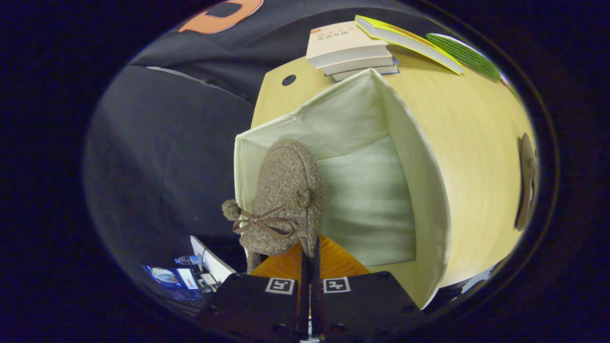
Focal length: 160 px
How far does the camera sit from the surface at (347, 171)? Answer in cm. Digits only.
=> 27.7
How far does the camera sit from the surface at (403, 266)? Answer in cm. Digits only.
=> 18.4
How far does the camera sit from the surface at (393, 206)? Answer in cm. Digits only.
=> 22.5
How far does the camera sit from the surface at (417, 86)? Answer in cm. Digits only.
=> 21.8
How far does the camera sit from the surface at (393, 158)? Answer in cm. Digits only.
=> 23.5
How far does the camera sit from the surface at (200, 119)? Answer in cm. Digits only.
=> 56.5
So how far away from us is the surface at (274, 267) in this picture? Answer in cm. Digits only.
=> 8.6
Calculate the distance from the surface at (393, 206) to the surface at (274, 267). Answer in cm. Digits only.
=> 21.2
